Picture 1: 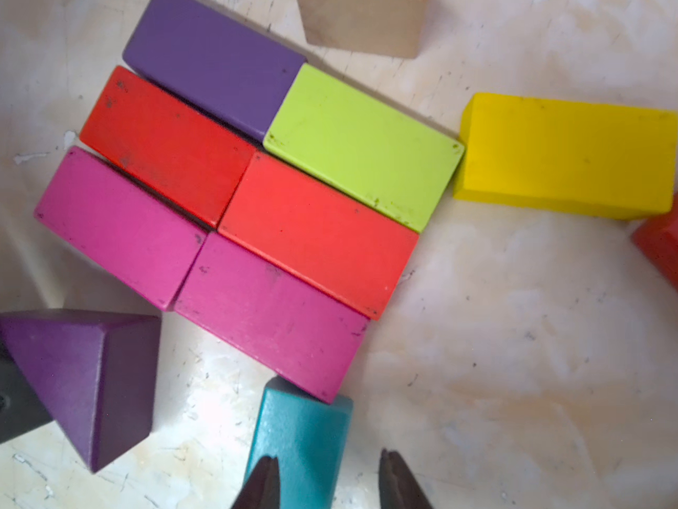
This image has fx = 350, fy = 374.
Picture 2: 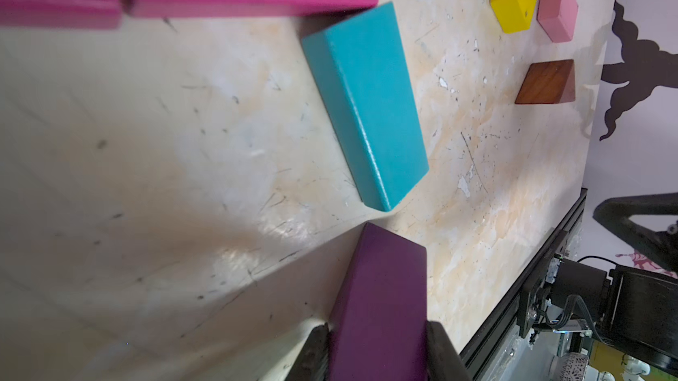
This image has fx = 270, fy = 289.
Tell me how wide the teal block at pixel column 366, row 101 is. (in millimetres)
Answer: 31 millimeters.
